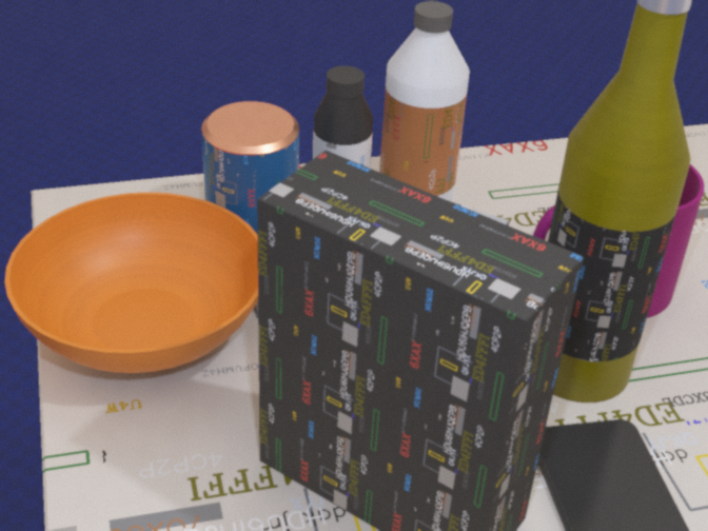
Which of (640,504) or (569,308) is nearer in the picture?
(569,308)

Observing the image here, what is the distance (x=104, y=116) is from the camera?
2273mm

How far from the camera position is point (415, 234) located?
1.860ft

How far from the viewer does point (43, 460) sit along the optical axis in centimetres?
70.9

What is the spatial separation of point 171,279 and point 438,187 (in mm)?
242

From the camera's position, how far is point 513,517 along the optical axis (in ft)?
2.161

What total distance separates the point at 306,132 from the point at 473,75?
1.510 ft

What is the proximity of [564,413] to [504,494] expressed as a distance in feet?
0.531

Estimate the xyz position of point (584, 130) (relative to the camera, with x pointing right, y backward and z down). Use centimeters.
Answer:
(14.1, -67.3, -8.3)

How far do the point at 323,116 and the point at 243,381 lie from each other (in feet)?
0.767

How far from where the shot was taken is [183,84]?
2392 mm

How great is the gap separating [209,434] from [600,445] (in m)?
0.260

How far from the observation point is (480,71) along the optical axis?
250.5 cm

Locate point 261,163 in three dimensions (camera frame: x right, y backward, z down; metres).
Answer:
(-0.068, -0.816, -0.076)

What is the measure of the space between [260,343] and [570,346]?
0.732ft

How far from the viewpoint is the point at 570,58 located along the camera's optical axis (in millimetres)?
2574

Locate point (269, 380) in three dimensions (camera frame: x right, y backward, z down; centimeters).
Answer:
(-5.1, -66.3, 7.0)

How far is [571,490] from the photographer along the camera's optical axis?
2.290 feet

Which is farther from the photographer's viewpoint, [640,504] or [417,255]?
[640,504]

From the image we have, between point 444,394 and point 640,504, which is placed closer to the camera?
point 444,394

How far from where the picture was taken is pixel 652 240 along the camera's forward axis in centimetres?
68.9
